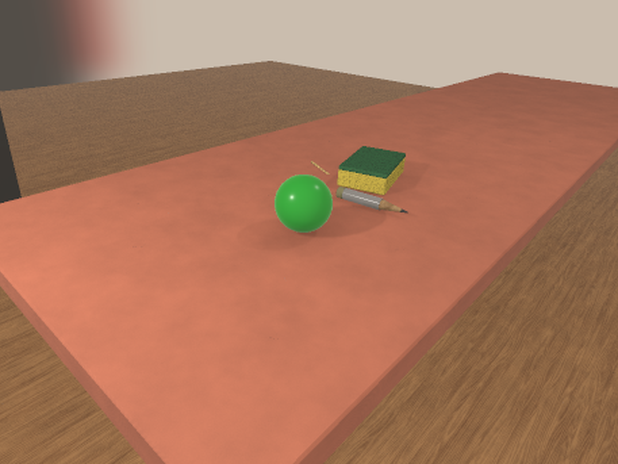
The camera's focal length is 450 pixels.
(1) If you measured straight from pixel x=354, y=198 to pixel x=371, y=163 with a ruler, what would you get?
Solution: 3.4 inches
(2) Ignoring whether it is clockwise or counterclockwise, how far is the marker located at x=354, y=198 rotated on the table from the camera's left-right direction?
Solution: 34°
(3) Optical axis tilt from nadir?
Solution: 62°
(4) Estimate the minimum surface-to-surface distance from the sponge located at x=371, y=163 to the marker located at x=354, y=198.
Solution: 1.1 inches
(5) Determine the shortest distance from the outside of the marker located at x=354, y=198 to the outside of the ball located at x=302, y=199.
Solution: 2.8 inches
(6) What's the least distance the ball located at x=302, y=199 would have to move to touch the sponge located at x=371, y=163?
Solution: 4.4 inches
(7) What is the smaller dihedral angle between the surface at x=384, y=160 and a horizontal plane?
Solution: 0°
